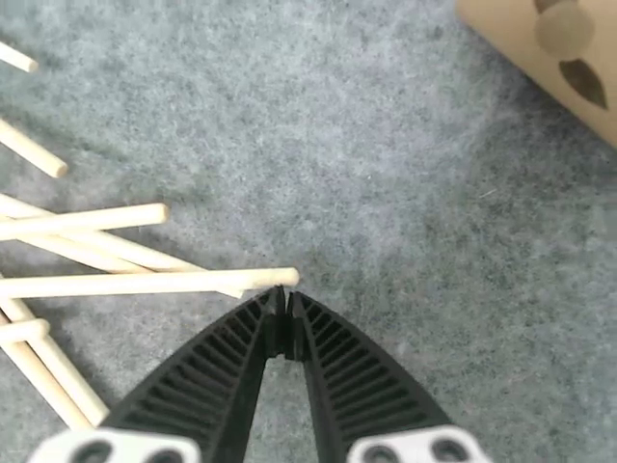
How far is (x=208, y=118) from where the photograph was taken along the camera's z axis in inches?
5.60

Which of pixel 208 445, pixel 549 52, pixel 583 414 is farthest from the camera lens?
pixel 583 414

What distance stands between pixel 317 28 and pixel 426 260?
0.275 ft

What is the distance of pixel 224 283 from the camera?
128 millimetres

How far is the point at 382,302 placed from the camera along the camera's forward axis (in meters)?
0.134

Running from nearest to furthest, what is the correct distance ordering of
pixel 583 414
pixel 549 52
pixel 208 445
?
pixel 208 445 → pixel 549 52 → pixel 583 414

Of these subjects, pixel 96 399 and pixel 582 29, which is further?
pixel 96 399

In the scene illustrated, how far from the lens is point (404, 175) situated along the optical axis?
138 mm

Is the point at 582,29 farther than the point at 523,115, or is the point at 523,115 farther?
the point at 523,115

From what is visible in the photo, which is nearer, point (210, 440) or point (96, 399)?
point (210, 440)

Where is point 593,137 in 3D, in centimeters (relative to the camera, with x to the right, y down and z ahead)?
(8.7, -3.0, 13.8)

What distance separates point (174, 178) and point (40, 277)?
0.052m

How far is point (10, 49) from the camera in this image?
5.56 inches

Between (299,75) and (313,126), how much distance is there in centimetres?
1.8

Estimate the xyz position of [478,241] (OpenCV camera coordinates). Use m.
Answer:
(0.050, 0.003, 0.136)

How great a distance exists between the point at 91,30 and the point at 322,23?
0.253 ft

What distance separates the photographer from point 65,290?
13.0 cm

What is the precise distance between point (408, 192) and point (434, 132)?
0.021 m

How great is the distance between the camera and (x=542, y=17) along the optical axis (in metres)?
0.099

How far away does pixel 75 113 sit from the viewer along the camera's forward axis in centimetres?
14.3

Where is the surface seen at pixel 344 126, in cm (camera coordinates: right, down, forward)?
(0.9, -3.4, 14.1)

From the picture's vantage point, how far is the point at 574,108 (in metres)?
0.115

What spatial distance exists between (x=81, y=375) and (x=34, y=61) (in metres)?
0.104
